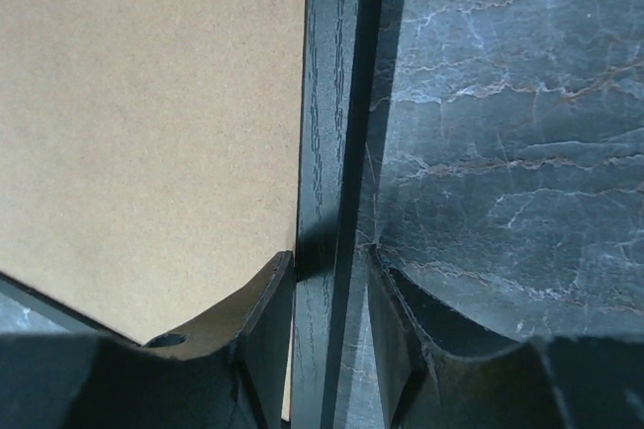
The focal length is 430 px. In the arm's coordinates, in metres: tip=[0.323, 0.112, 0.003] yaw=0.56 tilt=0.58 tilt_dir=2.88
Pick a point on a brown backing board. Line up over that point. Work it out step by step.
Brown backing board: at (109, 79)
Going straight down, the gripper lands at: (331, 258)
Offset right in the image ≈ -0.091 m
Offset up in the image ≈ 0.054 m
Image right, in the arm's axes = (cos(yaw), sin(yaw)) = (cos(0.56), sin(0.56)) = (0.847, 0.531)
Image up, in the arm's axes = (-sin(yaw), cos(yaw)) = (-0.531, 0.847)
Move = offset right * image right + offset up * image up = -0.091 * (0.847, 0.531) + 0.054 * (-0.531, 0.847) = (-0.106, -0.003) m
Goal = tip + move = (0.323, 0.112) + (-0.106, -0.003) = (0.217, 0.109) m
Distance to move = sqrt((-0.106)^2 + (-0.003)^2) = 0.106 m
Lined up before moving (within 0.02 m)? 0.106 >= 0.02, so no
